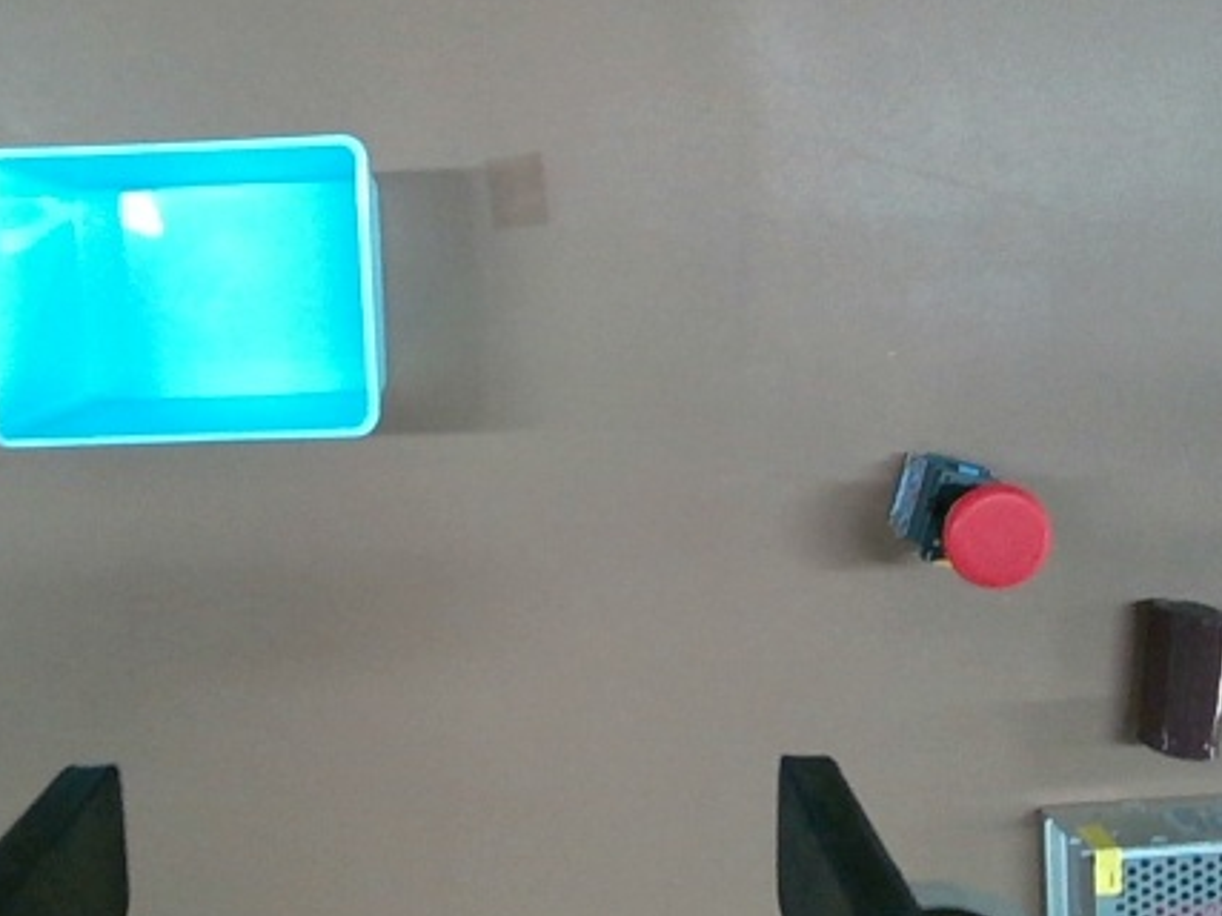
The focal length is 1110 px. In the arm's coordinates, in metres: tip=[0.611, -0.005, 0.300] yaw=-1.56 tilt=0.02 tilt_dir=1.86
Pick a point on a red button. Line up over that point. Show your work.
Red button: pixel (997, 528)
Where the gripper would land: (520, 445)
Gap right in the picture ~ 0.173 m
Gap up in the picture ~ -0.020 m
Picture right, in the arm's axes = (cos(yaw), sin(yaw)) = (cos(-1.56), sin(-1.56)) = (0.011, -1.000)
Picture up, in the arm's axes = (-sin(yaw), cos(yaw)) = (1.000, 0.011)
Move = gap right * picture right + gap up * picture up = 0.173 * (0.011, -1.000) + (-0.020) * (1.000, 0.011) = (-0.018, -0.173) m
New position = tip + move = (0.611, -0.005) + (-0.018, -0.173) = (0.593, -0.178) m
Length of the move = sqrt((-0.018)**2 + (-0.173)**2) = 0.174 m
Lined up to begin with (within 0.02 m)? 0.174 >= 0.02, so no
